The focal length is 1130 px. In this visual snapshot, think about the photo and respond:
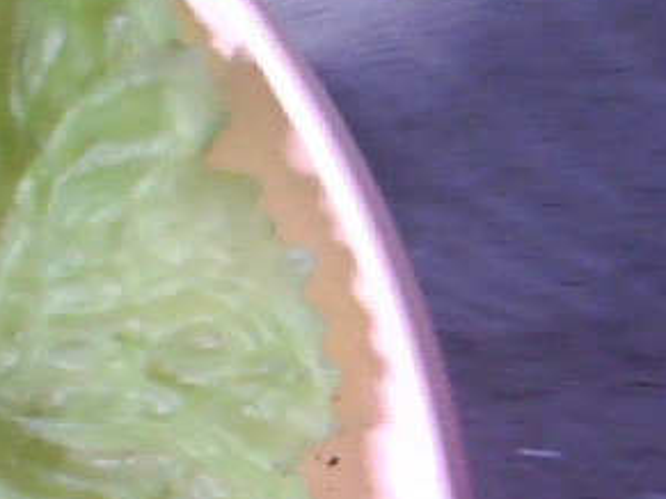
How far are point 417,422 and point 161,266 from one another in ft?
0.112

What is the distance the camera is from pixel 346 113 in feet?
0.954

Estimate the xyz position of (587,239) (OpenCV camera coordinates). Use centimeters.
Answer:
(5.5, -0.3, 24.1)

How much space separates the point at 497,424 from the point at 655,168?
0.212ft

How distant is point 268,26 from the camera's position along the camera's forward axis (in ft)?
0.417

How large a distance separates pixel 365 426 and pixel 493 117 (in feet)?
0.476

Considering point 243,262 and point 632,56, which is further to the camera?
point 632,56

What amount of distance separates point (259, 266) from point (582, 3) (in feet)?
0.509

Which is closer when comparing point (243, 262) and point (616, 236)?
point (243, 262)

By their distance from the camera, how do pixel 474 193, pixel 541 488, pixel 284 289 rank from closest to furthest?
pixel 284 289, pixel 541 488, pixel 474 193

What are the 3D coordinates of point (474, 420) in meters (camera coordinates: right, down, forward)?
(0.031, 0.038, 0.249)

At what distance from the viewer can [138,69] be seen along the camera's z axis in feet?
0.437

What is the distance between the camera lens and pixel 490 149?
261 mm

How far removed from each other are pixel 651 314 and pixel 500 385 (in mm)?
37

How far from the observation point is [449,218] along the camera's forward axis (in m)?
0.262

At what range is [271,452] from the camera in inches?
5.03

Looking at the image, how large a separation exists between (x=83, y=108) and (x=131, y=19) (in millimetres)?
12

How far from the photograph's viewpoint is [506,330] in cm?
24.6

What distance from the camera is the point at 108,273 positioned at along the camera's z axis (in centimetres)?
13.5

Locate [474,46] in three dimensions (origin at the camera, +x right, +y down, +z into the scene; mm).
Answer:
(34, -48, 271)

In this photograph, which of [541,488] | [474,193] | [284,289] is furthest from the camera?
[474,193]

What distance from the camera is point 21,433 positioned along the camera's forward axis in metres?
0.140

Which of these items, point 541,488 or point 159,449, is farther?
point 541,488
